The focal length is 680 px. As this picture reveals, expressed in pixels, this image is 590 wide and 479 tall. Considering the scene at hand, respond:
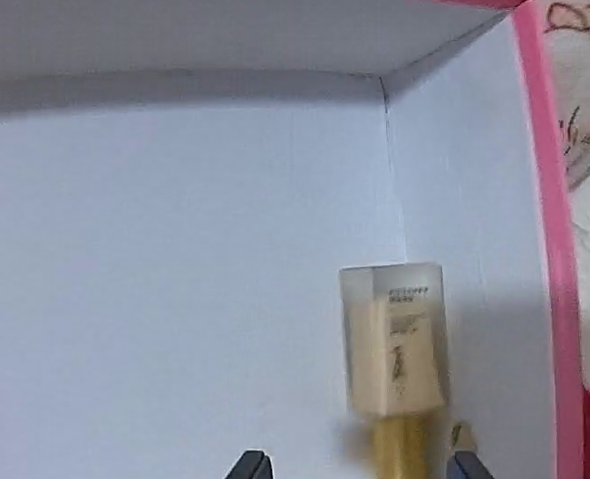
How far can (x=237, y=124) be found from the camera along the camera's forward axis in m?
0.277

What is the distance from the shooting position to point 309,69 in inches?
11.09

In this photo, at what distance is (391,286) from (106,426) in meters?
0.121

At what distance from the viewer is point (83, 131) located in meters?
0.257

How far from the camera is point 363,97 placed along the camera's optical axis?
292 millimetres

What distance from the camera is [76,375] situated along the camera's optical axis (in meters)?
0.245

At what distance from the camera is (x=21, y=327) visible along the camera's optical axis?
24.1 centimetres

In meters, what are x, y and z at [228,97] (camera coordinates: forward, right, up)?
(0.277, -0.027, 0.058)

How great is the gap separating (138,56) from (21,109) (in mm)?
50

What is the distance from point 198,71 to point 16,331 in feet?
0.405

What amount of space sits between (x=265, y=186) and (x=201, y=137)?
0.033m

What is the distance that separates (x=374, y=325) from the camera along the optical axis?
10.10 inches

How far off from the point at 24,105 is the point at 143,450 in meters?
0.141

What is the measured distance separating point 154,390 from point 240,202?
0.265ft

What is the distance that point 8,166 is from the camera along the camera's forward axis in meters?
0.246

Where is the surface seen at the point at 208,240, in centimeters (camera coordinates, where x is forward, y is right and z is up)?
(26.9, -3.4, 0.0)

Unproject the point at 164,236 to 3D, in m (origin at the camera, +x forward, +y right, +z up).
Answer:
(0.263, -0.050, 0.002)

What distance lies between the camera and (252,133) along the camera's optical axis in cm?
27.9
